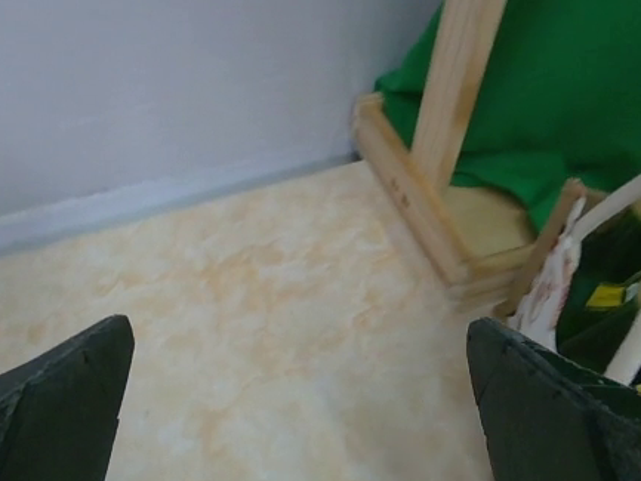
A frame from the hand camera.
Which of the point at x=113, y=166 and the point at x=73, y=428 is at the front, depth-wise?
Pretty sure it's the point at x=73, y=428.
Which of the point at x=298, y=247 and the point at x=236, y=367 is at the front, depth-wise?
Pretty sure it's the point at x=236, y=367.
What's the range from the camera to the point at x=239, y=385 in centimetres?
The depth is 43.3 centimeters.
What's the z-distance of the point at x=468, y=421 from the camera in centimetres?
I'd say 42.7 centimeters.
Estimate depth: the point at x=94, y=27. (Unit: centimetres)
Looks like 43.1 centimeters.
